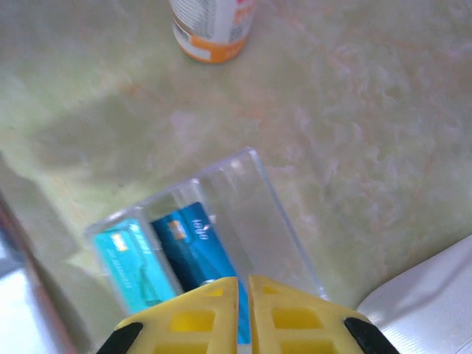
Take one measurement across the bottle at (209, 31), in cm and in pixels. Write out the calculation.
Actual size: about 4.8 cm
Opposite edges: (173, 31), (248, 31)
Apparent size = 248 - 173 = 75 px
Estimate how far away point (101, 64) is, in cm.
19.9
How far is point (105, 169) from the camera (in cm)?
19.7
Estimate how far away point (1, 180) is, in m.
0.188
